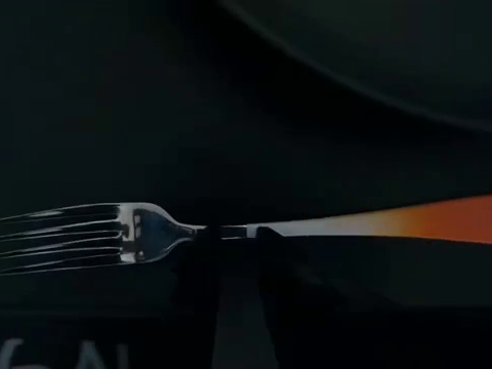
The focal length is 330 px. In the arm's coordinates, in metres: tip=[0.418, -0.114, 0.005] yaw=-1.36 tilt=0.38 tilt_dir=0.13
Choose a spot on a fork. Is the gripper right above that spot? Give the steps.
Fork: at (124, 234)
Where the gripper would land: (242, 244)
Gap right in the picture ≈ -0.039 m
Gap up in the picture ≈ 0.004 m
Picture right, in the arm's axes = (cos(yaw), sin(yaw)) = (cos(-1.36), sin(-1.36)) = (0.209, -0.978)
Picture up, in the arm's axes = (-sin(yaw), cos(yaw)) = (0.978, 0.209)
Move = gap right × picture right + gap up × picture up = -0.039 × (0.209, -0.978) + 0.004 × (0.978, 0.209) = (-0.004, 0.039) m
Target = tip + move = (0.418, -0.114) + (-0.004, 0.039) = (0.414, -0.075) m
Length of the move = √((-0.004)² + 0.039²) = 0.039 m
Lined up (within 0.02 m)? 0.039 ≥ 0.02, so no
